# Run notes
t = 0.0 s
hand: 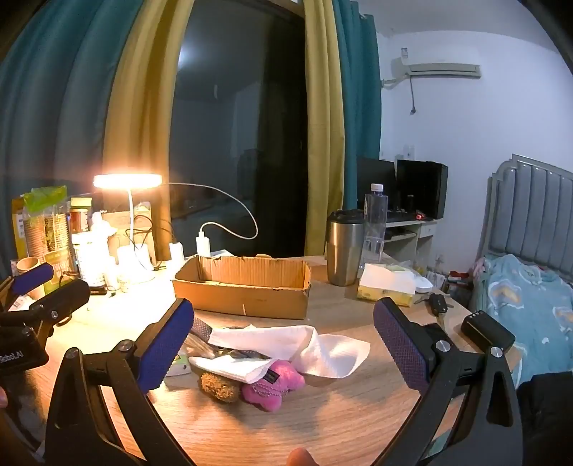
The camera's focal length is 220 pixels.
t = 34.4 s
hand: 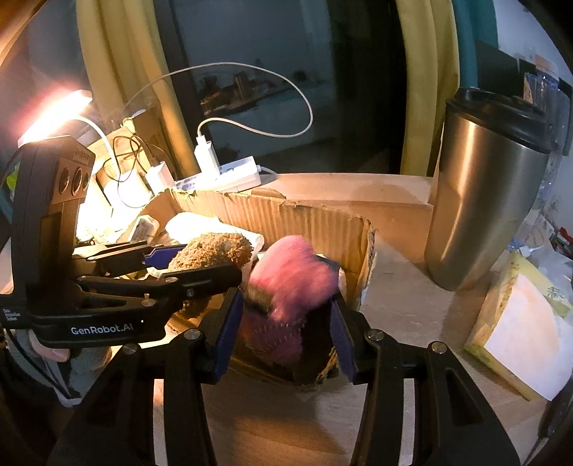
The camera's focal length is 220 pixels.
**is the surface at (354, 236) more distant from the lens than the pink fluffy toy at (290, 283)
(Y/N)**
Y

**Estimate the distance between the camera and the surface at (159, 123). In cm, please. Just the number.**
41.1

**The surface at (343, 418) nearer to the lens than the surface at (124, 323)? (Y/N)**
N

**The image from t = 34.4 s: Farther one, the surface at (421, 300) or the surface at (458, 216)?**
surface at (421, 300)

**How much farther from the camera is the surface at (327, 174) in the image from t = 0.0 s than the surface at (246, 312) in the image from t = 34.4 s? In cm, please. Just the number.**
90.2

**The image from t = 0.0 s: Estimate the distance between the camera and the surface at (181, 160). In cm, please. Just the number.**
90.2

